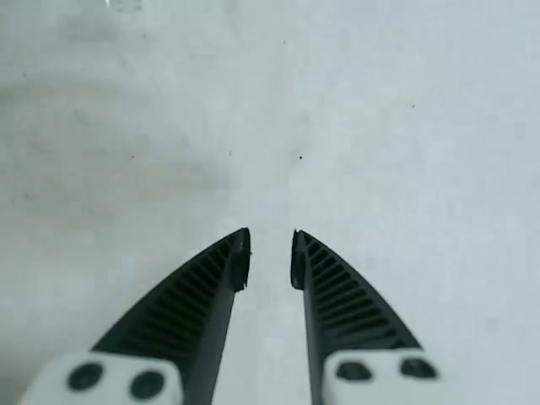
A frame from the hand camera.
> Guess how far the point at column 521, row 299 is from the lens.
Approximately 206 mm
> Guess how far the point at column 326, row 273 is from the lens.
Approximately 112 mm
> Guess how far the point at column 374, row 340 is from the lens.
Approximately 88 mm
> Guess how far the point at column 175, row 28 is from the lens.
Approximately 162 mm
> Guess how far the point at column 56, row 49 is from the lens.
Approximately 156 mm
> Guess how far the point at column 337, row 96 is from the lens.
Approximately 174 mm
